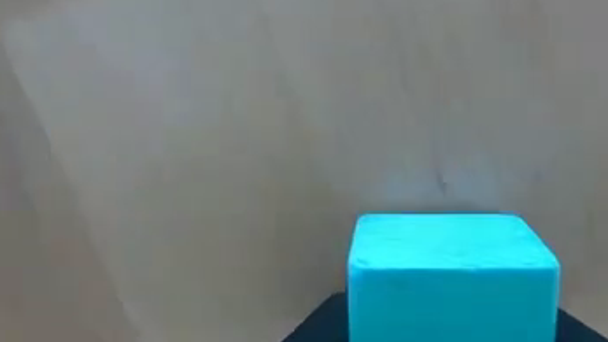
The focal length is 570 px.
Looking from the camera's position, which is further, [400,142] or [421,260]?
[400,142]

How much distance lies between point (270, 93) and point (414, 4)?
0.034 metres

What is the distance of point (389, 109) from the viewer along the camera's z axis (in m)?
0.115

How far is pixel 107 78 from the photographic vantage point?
0.126 metres

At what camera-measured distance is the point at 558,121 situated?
10.8 cm

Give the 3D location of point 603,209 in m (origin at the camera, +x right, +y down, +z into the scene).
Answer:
(0.061, 0.008, 0.108)

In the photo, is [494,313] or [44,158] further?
[44,158]

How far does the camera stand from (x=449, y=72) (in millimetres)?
111

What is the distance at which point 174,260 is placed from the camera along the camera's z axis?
12.9 centimetres

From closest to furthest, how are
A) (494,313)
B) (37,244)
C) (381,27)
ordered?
(494,313) → (381,27) → (37,244)

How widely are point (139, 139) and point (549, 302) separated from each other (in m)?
0.090

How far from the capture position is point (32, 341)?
139 millimetres

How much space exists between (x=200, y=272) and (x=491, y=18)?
8.1 cm

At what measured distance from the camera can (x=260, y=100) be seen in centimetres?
12.0

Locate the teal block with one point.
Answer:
[452,332]

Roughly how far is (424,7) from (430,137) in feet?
0.082

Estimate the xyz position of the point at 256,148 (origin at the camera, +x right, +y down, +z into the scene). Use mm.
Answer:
(-9, -5, 122)

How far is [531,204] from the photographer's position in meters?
0.111
